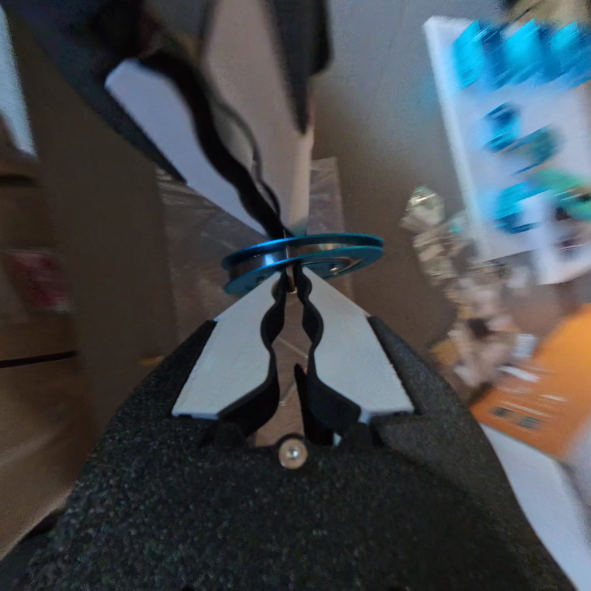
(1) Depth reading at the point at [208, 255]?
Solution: 230 millimetres
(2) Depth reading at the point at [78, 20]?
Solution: 75 millimetres
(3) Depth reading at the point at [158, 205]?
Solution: 221 millimetres
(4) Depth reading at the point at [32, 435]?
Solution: 170 millimetres
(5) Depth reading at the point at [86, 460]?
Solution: 195 millimetres
